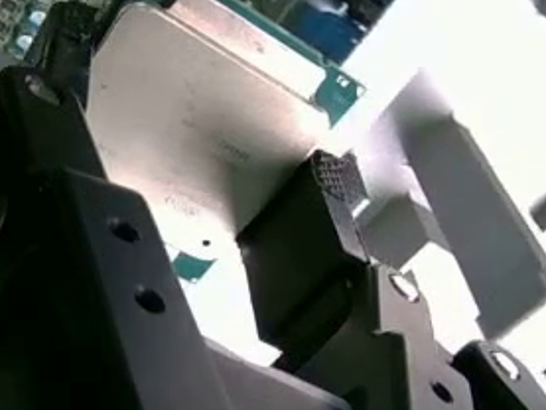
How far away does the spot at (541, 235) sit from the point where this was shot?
44.5 cm
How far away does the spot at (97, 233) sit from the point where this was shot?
8.5 cm
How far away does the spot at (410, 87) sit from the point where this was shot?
38.5 cm
